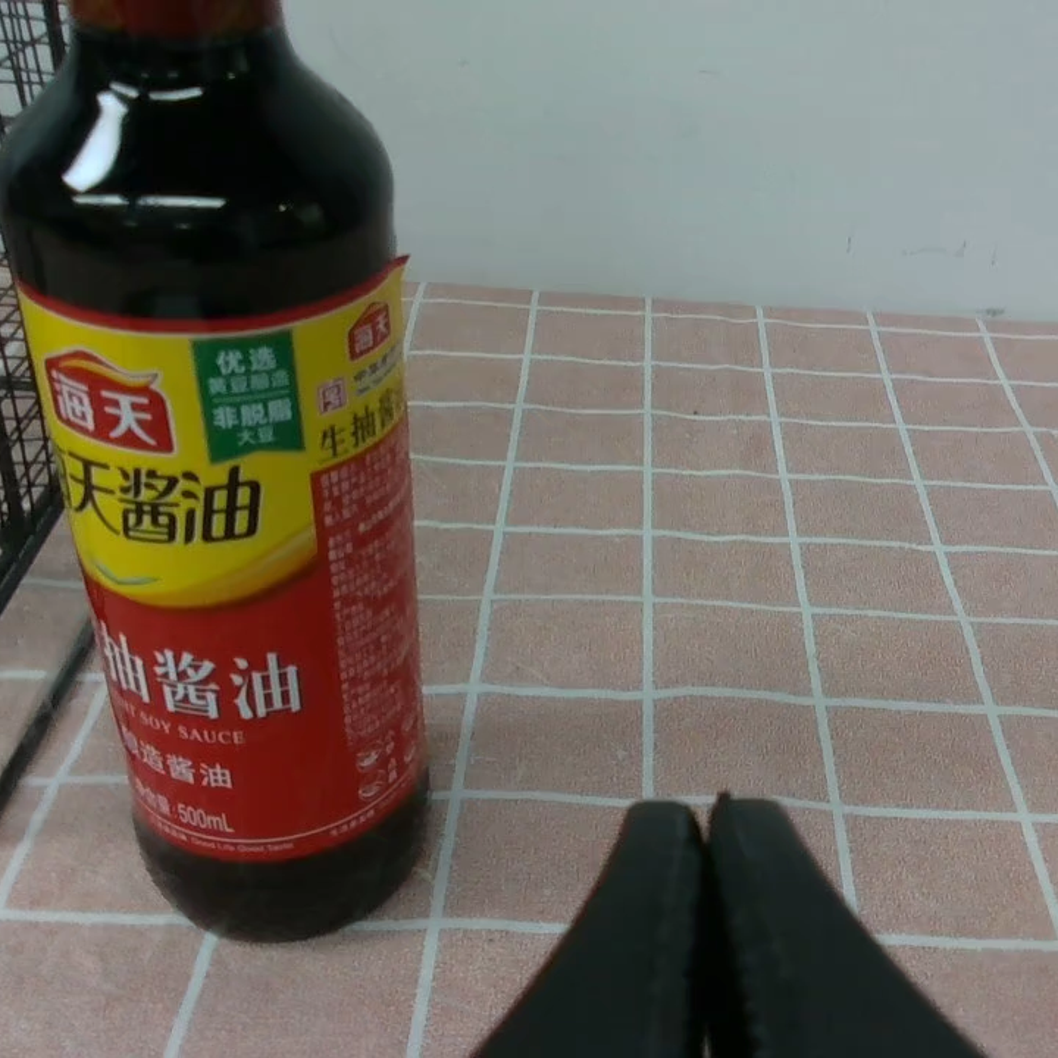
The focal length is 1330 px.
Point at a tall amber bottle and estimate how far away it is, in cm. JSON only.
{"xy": [194, 178], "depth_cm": 19.0}
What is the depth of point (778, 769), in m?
0.351
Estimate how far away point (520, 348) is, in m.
0.543
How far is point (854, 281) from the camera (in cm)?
59.3
